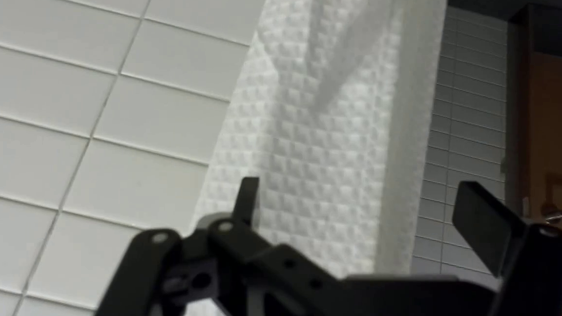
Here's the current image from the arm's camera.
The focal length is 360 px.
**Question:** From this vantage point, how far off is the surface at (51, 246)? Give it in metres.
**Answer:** about 0.33m

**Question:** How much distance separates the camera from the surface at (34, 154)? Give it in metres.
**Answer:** about 0.35m

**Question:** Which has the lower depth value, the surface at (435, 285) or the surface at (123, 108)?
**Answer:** the surface at (435, 285)

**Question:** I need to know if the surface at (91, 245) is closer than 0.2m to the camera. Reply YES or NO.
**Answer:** NO

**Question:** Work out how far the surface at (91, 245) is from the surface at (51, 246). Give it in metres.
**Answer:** about 0.03m

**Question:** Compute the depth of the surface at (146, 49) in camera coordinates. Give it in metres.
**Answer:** about 0.40m

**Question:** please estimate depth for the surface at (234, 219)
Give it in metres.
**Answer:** about 0.12m

